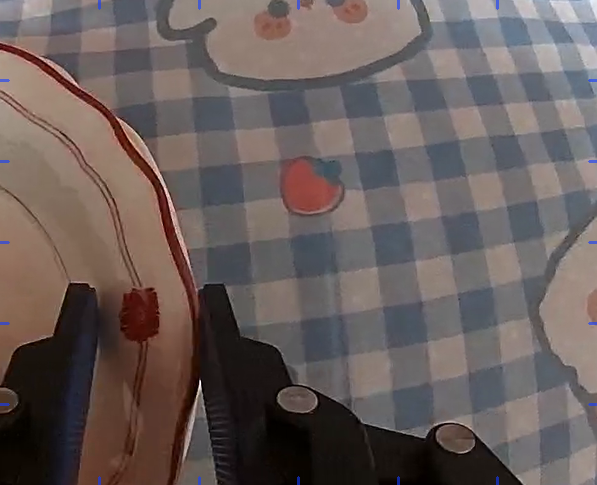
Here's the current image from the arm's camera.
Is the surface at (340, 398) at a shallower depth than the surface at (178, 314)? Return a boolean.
False
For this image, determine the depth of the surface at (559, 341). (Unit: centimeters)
18.6cm.
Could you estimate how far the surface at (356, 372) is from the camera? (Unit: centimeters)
17.4cm.
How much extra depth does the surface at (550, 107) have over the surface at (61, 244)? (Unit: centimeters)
9.8cm.
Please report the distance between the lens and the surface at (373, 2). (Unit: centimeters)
21.5cm.
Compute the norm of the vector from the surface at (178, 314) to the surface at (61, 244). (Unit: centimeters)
3.9cm.
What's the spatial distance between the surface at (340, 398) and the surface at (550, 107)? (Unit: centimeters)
15.3cm.
